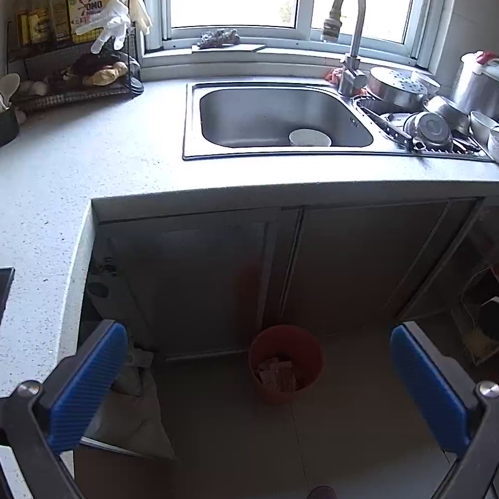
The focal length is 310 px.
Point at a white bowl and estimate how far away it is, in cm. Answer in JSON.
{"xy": [309, 137], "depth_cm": 88.1}
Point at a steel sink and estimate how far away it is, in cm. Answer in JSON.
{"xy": [282, 123], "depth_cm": 88.3}
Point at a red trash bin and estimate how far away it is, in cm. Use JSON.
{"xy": [285, 364], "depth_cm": 91.6}
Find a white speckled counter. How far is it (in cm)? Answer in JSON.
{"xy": [58, 174], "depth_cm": 47.2}
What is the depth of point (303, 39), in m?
0.887
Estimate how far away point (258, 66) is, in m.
0.842
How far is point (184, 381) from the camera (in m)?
0.933
